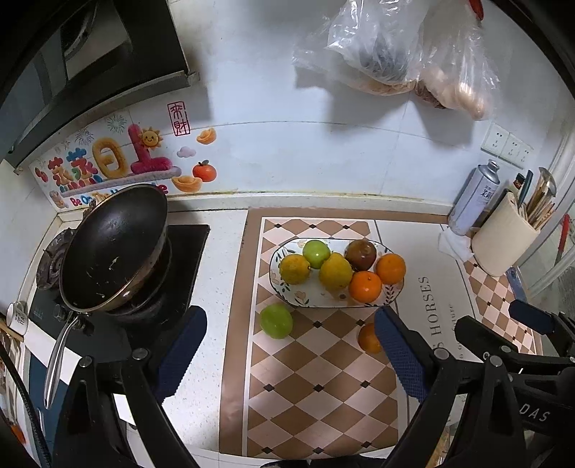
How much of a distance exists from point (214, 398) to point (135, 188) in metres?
0.473

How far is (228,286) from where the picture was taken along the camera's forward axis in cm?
43.7

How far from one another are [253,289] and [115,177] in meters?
0.520

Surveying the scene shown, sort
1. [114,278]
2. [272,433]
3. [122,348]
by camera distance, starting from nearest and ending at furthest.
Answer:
[272,433] < [122,348] < [114,278]

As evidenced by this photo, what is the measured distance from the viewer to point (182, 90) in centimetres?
31.8

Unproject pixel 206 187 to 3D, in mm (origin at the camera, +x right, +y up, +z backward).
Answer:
(-212, 148, -529)

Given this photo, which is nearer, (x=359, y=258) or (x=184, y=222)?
(x=359, y=258)

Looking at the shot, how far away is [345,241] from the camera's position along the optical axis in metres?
0.471

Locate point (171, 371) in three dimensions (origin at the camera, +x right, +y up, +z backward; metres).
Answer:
(-0.047, -0.051, -0.069)

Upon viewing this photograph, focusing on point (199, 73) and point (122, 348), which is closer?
point (199, 73)

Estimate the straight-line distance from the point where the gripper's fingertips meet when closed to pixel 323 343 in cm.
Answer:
28.0

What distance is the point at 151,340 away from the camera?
34.8 centimetres

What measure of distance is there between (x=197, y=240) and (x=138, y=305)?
0.217m

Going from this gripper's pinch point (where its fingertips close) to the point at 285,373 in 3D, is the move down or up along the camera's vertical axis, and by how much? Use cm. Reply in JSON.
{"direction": "down", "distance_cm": 18.6}

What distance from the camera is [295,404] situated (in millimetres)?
296

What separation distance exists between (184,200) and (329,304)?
45.1cm

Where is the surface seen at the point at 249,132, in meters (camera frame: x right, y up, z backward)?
(-0.081, 0.232, -0.412)

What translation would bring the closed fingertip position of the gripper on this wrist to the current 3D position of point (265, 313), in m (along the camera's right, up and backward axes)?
(-0.038, -0.080, -0.226)

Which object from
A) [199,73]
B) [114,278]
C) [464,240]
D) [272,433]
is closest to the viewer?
[272,433]

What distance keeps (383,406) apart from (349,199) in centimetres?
47.6

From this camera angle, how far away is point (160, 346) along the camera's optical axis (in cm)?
7.2

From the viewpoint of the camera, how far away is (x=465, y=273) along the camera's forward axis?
0.438m

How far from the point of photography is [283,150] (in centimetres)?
44.9

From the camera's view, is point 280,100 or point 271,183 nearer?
point 280,100

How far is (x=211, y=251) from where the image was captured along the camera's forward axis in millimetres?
487

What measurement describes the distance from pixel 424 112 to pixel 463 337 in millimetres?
450

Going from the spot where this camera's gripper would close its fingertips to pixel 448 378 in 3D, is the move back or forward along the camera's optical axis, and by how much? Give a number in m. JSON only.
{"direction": "back", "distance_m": 0.080}
